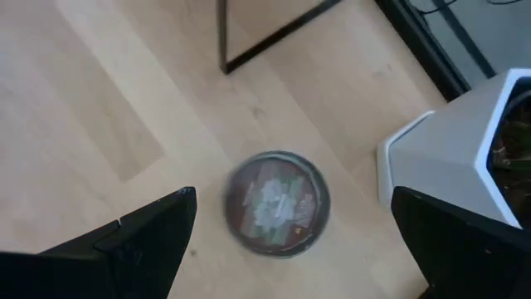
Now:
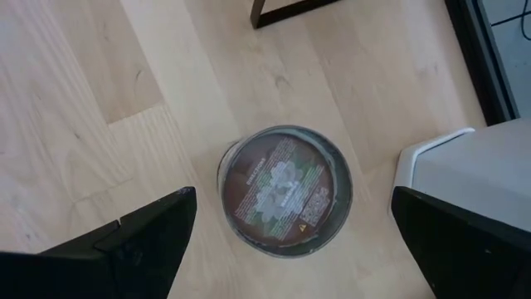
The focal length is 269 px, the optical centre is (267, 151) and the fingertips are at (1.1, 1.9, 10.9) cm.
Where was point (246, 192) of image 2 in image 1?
[245, 212]
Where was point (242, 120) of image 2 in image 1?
[232, 152]
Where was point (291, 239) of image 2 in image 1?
[291, 242]
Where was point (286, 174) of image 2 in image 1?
[274, 190]
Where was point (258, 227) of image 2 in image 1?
[261, 238]
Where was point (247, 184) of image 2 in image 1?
[244, 205]
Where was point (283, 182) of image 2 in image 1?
[273, 197]
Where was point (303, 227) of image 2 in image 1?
[298, 230]
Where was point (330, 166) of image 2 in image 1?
[309, 175]
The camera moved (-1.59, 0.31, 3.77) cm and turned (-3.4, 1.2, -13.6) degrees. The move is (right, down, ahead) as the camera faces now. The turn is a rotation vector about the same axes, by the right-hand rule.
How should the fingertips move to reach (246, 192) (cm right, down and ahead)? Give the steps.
Match in image 1: (245, 212)
Lens distortion: small
Corrected for the turn = (245, 212) rotated by (3.4, -1.2, 13.6) degrees = (228, 188)
Disparity in x = 228 - 246 = -18 px
Pixels from centre = 228 - 267 = -39 px
Depth = (focal length * move right - pixels from centre * move ahead) / disparity = (269 * (-1.59) - (-39) * 3.77) / (-18) = (-427.71 - (-147.03)) / (-18) = -280.68 / (-18) = 15.6 cm
Right of the camera = (x - centre x) * depth / focal length = (246 - 267) * 15.6 / 269 = -1.2 cm
Down from the camera = (y - centre y) * depth / focal length = (192 - 151) * 15.6 / 269 = 2.4 cm
From the fingertips = (right, down, depth) - fingertips = (-1.2, 2.4, 15.6) - (1.1, 1.9, 10.9) = (-2.3, 0.5, 4.7) cm
Between the fingers? no
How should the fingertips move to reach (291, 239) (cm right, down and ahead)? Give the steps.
Match in image 1: (291, 242)
Lens distortion: small
Corrected for the turn = (291, 242) rotated by (3.4, -1.2, 13.6) degrees = (265, 227)
Disparity in x = 265 - 291 = -26 px
Pixels from centre = 265 - 267 = -2 px
Depth = (focal length * move right - pixels from centre * move ahead) / disparity = (269 * (-1.59) - (-2) * 3.77) / (-26) = (-427.71 - (-7.54)) / (-26) = -420.17 / (-26) = 16.2 cm
Right of the camera = (x - centre x) * depth / focal length = (291 - 267) * 16.2 / 269 = 1.4 cm
Down from the camera = (y - centre y) * depth / focal length = (239 - 151) * 16.2 / 269 = 5.3 cm
From the fingertips = (right, down, depth) - fingertips = (1.4, 5.3, 16.2) - (1.1, 1.9, 10.9) = (0.3, 3.4, 5.3) cm
Between the fingers? no
